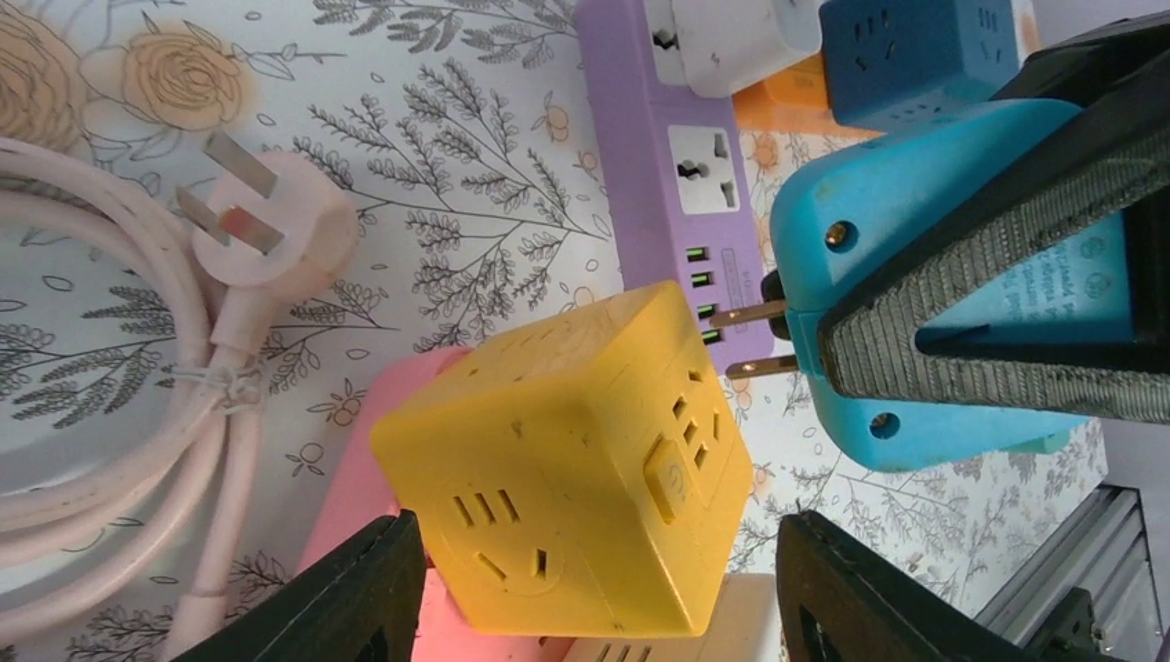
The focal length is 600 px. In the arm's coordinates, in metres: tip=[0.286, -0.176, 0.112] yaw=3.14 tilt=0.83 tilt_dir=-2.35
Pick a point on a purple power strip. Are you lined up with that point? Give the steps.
Purple power strip: at (696, 248)
Spot straight below the gripper: (507, 517)
Error right in the picture: about 0.103 m
Error up in the picture: about 0.079 m
Picture right, in the arm's axes = (cos(yaw), sin(yaw)) = (cos(3.14), sin(3.14)) = (-1.000, 0.002)
Picture up, in the arm's axes = (-sin(yaw), cos(yaw)) = (-0.002, -1.000)
Move = error right * picture right + error up * picture up = 0.103 * (-1.000, 0.002) + 0.079 * (-0.002, -1.000) = (-0.103, -0.079) m
Goal = tip + move = (0.286, -0.176) + (-0.103, -0.079) = (0.183, -0.255) m
Distance to move = sqrt((-0.103)^2 + (-0.079)^2) = 0.130 m
Lined up (within 0.02 m)? 0.130 >= 0.02, so no
